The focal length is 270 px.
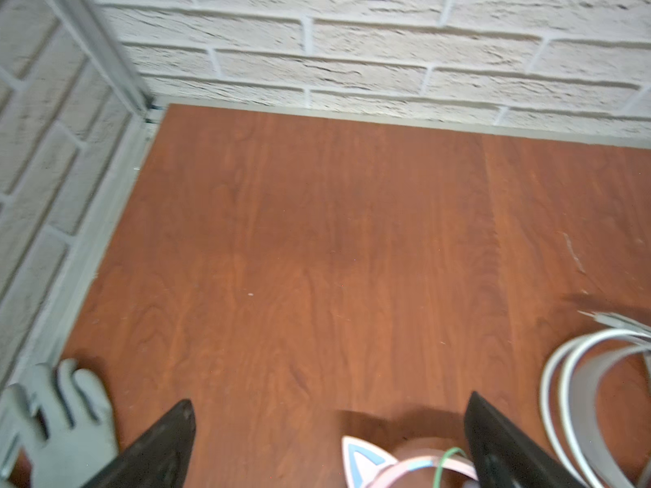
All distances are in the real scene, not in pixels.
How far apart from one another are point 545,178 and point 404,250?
0.795 feet

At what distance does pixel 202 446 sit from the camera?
0.280 metres

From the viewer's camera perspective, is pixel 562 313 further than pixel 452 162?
No

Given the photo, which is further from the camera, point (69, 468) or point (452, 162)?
point (452, 162)

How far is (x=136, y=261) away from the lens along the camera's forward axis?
0.363m

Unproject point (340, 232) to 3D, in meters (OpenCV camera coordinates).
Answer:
(0.020, -0.014, 0.371)

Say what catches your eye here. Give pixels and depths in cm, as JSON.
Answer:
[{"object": "cat ear", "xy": [364, 460], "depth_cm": 24.7}, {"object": "grey glove", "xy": [58, 418], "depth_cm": 27.6}]

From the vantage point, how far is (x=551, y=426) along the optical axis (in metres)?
0.276

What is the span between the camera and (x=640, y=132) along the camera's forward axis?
1.449 feet

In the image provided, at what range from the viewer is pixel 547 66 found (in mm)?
383

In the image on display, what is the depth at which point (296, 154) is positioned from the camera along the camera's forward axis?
1.395 feet

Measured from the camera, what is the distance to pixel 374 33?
379 millimetres

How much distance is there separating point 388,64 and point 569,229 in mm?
332

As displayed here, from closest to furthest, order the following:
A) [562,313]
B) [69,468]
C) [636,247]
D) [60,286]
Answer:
[69,468], [562,313], [636,247], [60,286]

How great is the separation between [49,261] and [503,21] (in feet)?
2.168

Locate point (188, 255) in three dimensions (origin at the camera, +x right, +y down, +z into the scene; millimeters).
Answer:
(-179, 14, 365)

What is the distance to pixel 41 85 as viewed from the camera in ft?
1.167

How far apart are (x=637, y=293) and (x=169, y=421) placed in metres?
0.498
